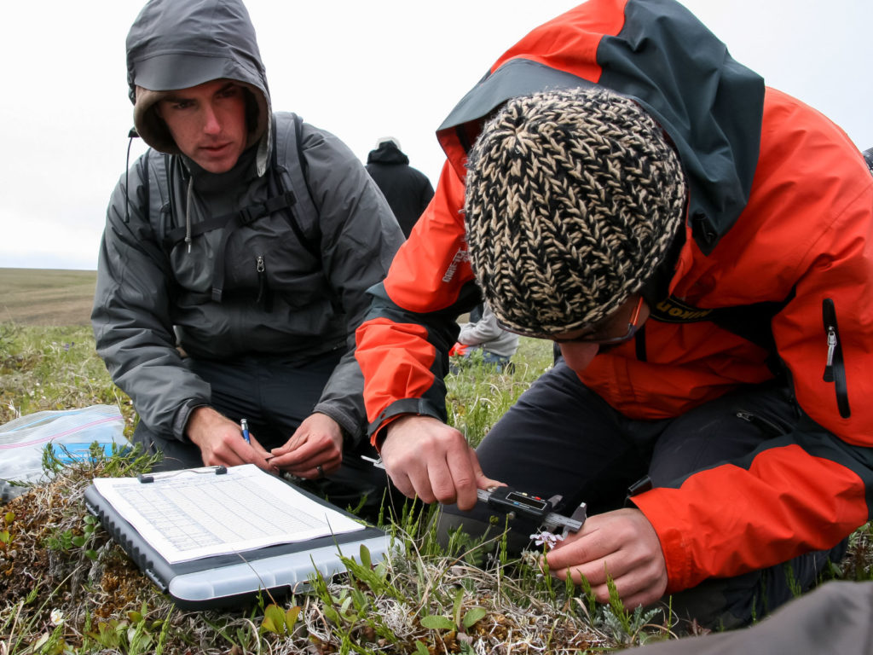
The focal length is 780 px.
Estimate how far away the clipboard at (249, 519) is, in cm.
71.4
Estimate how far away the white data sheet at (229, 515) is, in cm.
84.8
